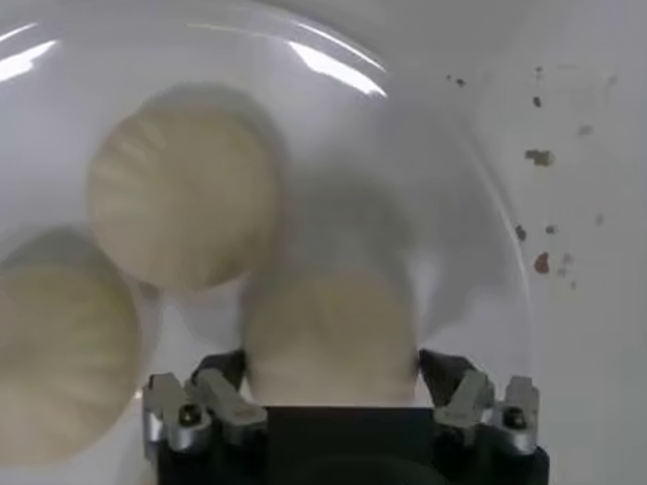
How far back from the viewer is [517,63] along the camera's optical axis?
261 mm

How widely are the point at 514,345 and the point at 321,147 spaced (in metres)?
0.14

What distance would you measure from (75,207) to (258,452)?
14.5 centimetres

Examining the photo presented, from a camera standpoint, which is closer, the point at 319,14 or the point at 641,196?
the point at 319,14

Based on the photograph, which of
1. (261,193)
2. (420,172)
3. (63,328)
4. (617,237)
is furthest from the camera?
(617,237)

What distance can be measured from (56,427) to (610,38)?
327mm

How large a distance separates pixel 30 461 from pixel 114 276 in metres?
0.08

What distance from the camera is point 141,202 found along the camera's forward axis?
20.4cm

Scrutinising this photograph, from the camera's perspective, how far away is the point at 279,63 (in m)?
0.23

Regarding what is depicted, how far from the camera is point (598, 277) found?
267 mm

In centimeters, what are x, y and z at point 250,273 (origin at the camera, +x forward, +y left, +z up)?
(23.5, 3.5, -1.5)

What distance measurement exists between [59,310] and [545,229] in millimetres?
236

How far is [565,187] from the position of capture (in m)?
0.26

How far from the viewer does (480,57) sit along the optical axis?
0.847ft

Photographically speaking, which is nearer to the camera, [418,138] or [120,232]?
[120,232]

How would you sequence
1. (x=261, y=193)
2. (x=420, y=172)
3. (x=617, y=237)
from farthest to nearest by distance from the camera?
(x=617, y=237) → (x=420, y=172) → (x=261, y=193)

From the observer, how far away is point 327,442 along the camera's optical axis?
14.5 cm

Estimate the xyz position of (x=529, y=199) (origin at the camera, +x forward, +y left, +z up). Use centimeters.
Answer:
(26.1, -10.9, 2.3)

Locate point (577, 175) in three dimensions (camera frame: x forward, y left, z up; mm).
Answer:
(266, -136, 36)

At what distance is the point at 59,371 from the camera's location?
18.4 cm

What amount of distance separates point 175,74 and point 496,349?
0.20 metres

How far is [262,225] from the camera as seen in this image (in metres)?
0.22

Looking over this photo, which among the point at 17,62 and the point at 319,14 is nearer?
the point at 17,62
